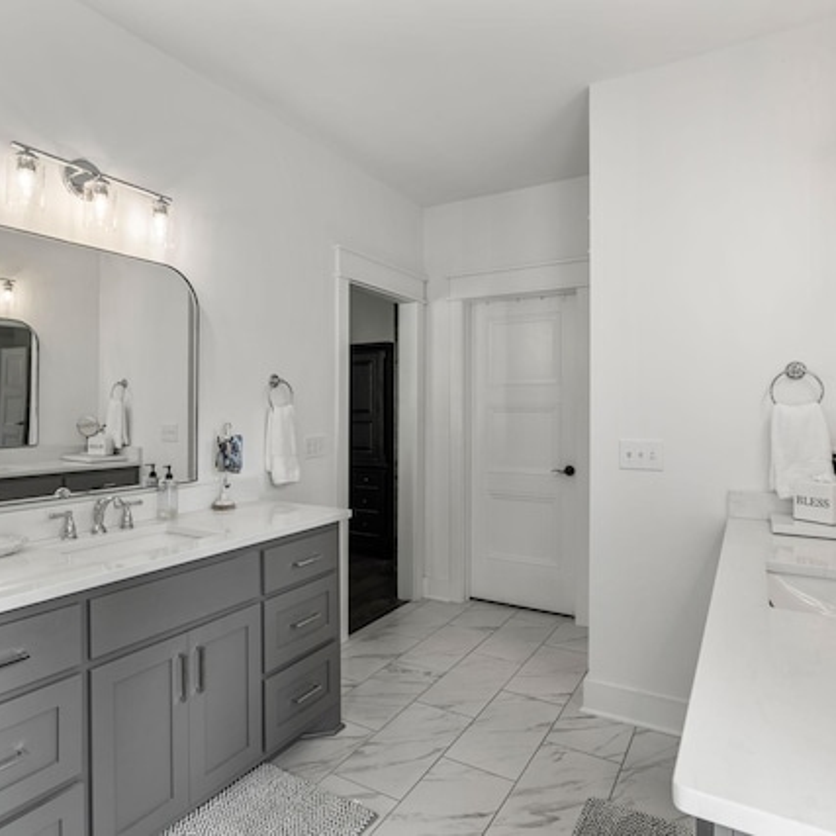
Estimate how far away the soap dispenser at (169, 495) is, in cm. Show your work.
Endpoints: (168, 464), (167, 520)
Physical span ≈ 21.1 cm
Span in pixels = √((168 - 167)² + (520 - 464)²) = 56 px
Focal length ≈ 570 px
Distance = focal length × physical span / span in pixels = 570 × 21.1 / 56 = 214.8 cm
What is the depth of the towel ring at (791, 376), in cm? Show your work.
Endpoints: (767, 389), (825, 389)
Physical span ≈ 21.3 cm
Span in pixels = 825 - 767 = 58 px
Distance = focal length × physical span / span in pixels = 570 × 21.3 / 58 = 209.3 cm
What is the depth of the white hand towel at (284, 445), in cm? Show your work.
Endpoints: (277, 406), (284, 485)
Physical span ≈ 37.0 cm
Span in pixels = √((284 - 277)² + (485 - 406)²) = 79 px
Distance = focal length × physical span / span in pixels = 570 × 37.0 / 79 = 267.0 cm
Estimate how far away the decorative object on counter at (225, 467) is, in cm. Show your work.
Endpoints: (229, 423), (224, 510)
Physical span ≈ 37.1 cm
Span in pixels = √((229 - 224)² + (510 - 423)²) = 87 px
Distance = focal length × physical span / span in pixels = 570 × 37.1 / 87 = 243.1 cm
